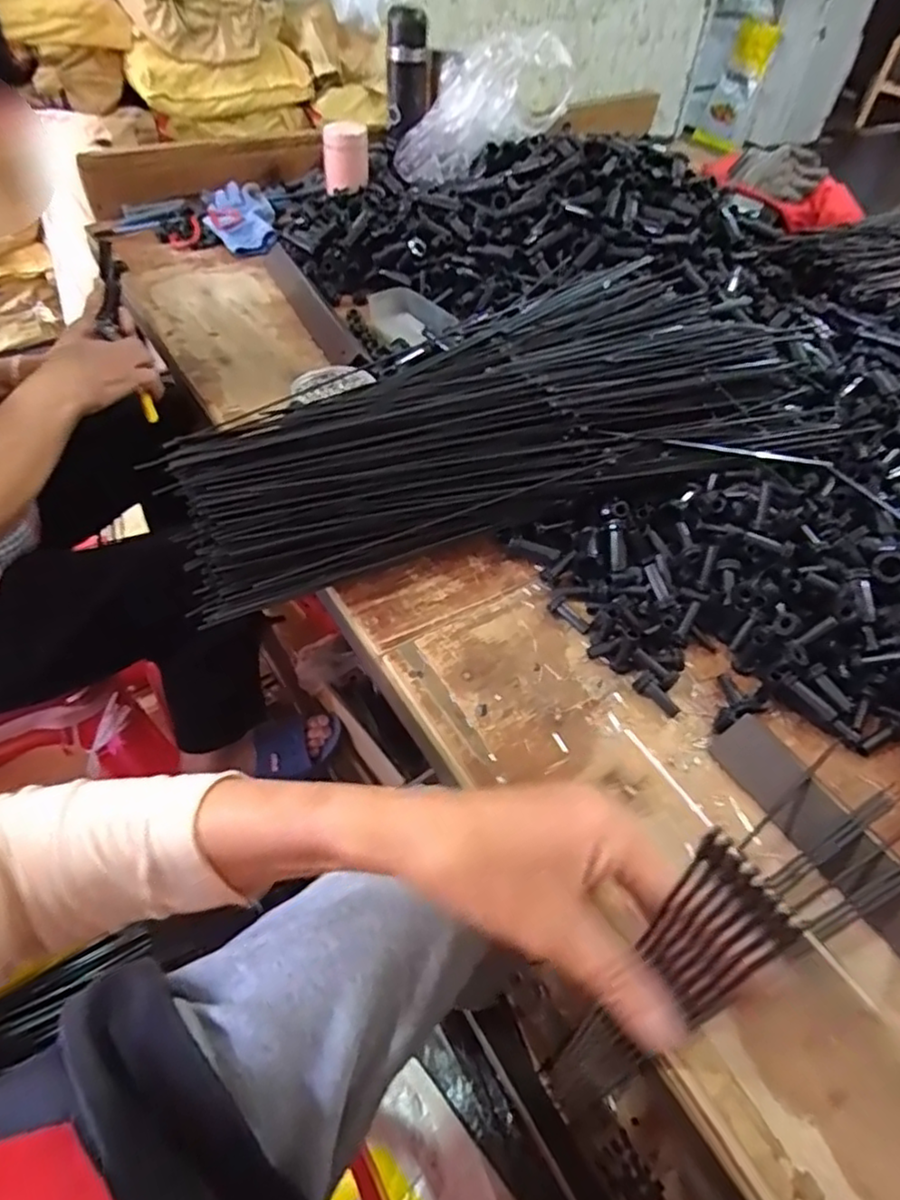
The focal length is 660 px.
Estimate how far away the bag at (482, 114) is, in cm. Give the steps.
Endpoints: (393, 156), (571, 59)
Real span ~ 30.4 cm
Apparent span = sqrt((571 - 393)**2 + (156 - 59)**2) = 203 px
Distance from the camera = focal length * real span / apparent span = 660 * 30.4 / 203 = 98.8 cm
